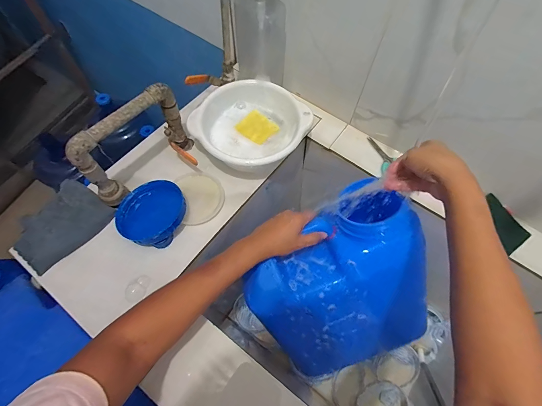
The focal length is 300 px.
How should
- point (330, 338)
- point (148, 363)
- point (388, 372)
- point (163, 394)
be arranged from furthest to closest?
point (388, 372)
point (330, 338)
point (163, 394)
point (148, 363)

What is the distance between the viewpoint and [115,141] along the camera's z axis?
1.285 m

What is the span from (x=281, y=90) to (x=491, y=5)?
1.120 ft

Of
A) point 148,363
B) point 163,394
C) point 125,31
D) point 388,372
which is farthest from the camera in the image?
point 125,31

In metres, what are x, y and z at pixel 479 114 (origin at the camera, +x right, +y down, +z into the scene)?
(0.340, -0.144, 0.483)

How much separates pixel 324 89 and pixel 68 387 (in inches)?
25.11

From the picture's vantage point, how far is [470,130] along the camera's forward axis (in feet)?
1.660

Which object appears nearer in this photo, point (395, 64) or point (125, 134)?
point (395, 64)

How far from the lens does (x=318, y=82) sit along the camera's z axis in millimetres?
646

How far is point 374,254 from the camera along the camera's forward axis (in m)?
0.479

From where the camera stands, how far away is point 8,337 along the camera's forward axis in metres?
0.563

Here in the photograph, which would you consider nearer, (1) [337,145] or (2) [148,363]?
(2) [148,363]

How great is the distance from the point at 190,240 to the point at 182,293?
17.6 cm

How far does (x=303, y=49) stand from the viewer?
2.020 feet

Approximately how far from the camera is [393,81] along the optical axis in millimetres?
526

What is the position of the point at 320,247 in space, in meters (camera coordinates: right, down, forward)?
(0.089, 0.081, 0.539)

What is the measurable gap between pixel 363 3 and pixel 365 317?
1.888 feet

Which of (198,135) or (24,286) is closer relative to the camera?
(198,135)

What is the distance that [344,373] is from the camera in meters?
0.812

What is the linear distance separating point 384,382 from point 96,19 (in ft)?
5.740

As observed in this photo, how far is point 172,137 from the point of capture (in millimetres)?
578

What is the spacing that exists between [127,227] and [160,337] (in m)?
0.260

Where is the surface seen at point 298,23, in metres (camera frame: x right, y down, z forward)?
(0.054, -0.353, 0.584)
